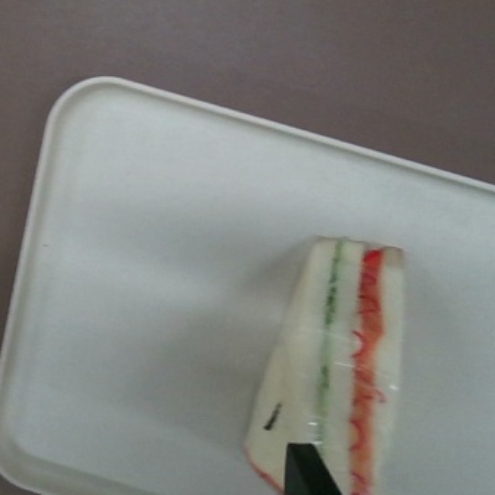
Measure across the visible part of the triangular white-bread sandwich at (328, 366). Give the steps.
True size: about 5.6 cm
Edge pixels: (272, 353), (398, 383)
Size in pixels = sqrt((398 - 272)^2 + (383 - 353)^2) = 130 px
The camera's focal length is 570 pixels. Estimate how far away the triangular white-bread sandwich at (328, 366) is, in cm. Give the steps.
Depth = focal length * true size / size in pixels = 570 * 5.6 / 130 = 24.6 cm
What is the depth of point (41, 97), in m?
0.312
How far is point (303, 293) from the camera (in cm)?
26.4
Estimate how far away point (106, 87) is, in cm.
30.3
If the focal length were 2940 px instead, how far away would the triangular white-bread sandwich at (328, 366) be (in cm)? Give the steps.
Depth = focal length * true size / size in pixels = 2940 * 5.6 / 130 = 126.6 cm
